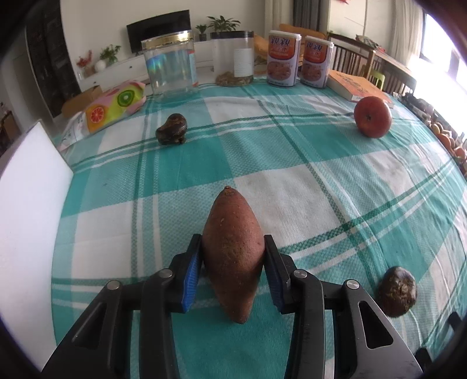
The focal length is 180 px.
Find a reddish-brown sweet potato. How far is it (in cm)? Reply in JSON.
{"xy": [233, 253], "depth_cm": 9.3}
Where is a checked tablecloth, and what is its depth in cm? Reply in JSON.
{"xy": [292, 163], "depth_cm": 17.9}
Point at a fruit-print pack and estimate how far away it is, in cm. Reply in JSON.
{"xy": [115, 104], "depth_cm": 23.7}
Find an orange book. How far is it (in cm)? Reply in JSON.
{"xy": [359, 86], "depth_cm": 30.9}
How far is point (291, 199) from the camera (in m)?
0.153
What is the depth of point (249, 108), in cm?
25.0
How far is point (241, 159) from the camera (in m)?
0.184
